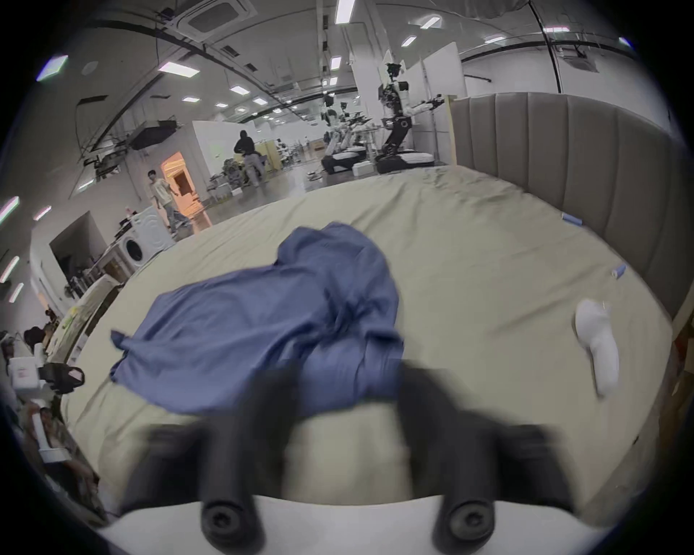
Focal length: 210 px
Out of pixel (492, 124) and pixel (230, 167), which one is the farther away?
=> pixel (230, 167)
Out of pixel (207, 364) and pixel (391, 404), which one is the farther away?
=> pixel (207, 364)
Out of pixel (440, 156) and pixel (462, 148), which one is the farther away?
=> pixel (440, 156)
What's the distance to pixel (235, 226) from the camera position? Roughly is fine.
=> approximately 77 cm
